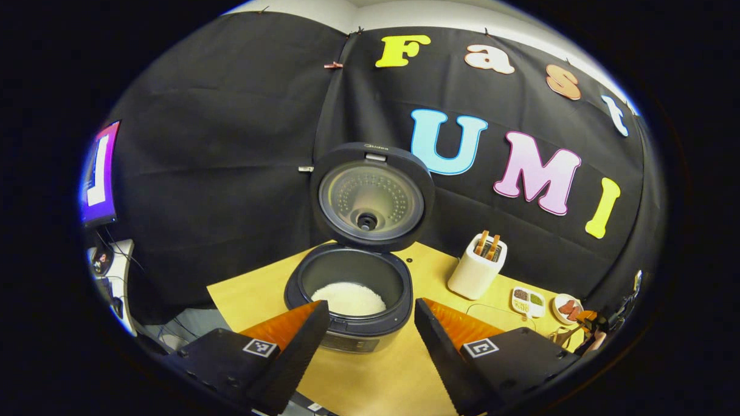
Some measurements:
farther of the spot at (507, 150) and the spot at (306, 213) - the spot at (306, 213)
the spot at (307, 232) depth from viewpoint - 109.6 cm
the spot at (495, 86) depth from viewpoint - 52.8 cm
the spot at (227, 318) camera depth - 27.7 cm
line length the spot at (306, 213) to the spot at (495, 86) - 121.0 cm
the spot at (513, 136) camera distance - 56.1 cm
